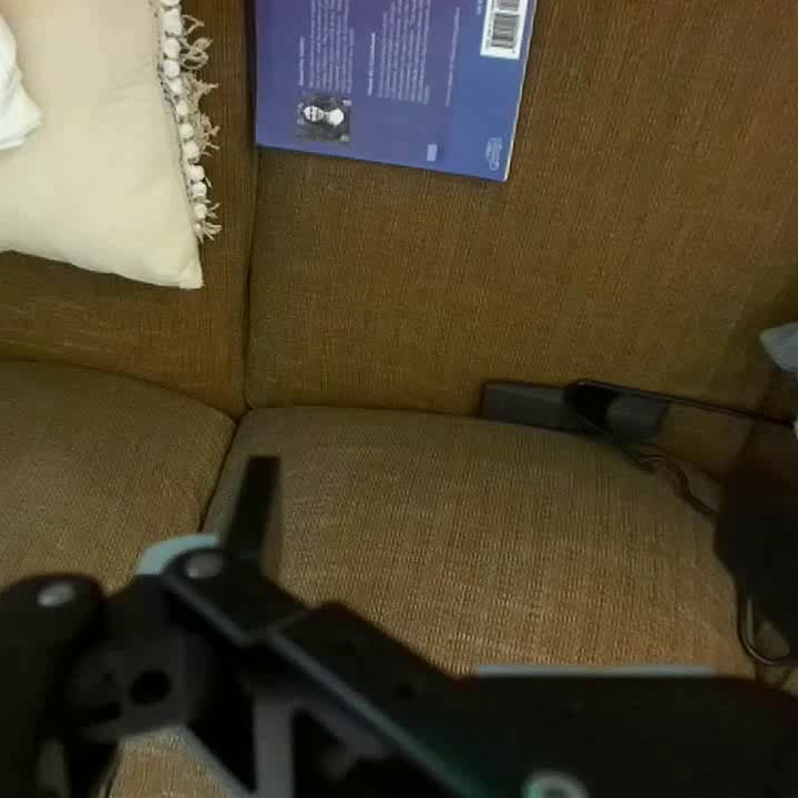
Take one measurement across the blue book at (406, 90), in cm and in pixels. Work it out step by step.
Real span ≈ 23.3 cm
Endpoints: (254, 90), (522, 90)
Span in the image = 522 - 254 = 268 px
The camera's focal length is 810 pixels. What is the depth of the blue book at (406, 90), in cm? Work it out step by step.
Distance = focal length × real span / span in the image = 810 × 23.3 / 268 = 70.4 cm
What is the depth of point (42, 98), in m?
0.606
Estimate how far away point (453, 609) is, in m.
0.663
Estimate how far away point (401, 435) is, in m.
0.833
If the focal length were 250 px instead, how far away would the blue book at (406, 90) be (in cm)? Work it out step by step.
Distance = focal length × real span / span in the image = 250 × 23.3 / 268 = 21.7 cm
